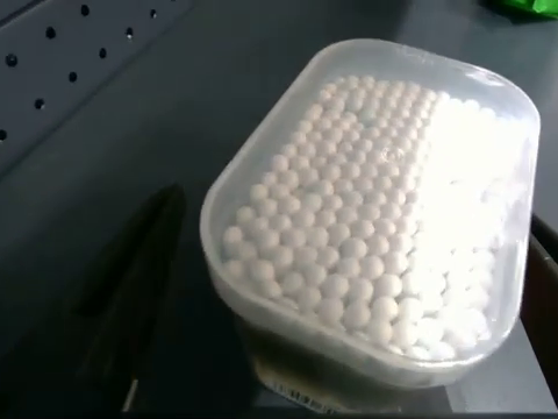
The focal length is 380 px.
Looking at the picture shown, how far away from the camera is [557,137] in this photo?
0.634 ft

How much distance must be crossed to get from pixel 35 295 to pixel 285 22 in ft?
0.741

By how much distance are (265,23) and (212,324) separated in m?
0.217

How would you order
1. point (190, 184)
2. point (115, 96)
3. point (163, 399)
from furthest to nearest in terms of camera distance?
point (115, 96) → point (190, 184) → point (163, 399)

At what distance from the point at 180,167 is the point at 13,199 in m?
0.076

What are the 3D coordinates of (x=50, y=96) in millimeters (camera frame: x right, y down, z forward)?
(-116, -58, 202)

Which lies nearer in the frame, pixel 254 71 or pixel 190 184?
pixel 190 184

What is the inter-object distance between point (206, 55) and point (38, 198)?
13.0cm

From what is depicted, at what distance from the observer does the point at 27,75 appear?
0.617 ft

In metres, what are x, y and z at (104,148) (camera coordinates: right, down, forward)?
(-0.088, -0.031, 0.198)

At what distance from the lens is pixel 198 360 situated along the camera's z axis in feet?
0.447

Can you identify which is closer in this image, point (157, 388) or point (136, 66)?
point (157, 388)

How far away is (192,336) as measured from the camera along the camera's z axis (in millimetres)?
141

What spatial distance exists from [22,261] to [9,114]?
72mm

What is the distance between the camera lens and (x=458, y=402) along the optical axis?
121 millimetres

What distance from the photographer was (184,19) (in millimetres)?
273

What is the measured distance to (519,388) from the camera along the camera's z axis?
121 millimetres

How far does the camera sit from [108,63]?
22.8 centimetres

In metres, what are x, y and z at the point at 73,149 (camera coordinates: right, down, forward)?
(-0.103, -0.030, 0.199)

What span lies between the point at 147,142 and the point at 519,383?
0.624ft

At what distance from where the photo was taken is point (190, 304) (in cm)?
14.8

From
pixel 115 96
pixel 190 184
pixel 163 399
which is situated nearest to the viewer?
pixel 163 399

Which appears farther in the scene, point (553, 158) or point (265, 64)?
point (265, 64)
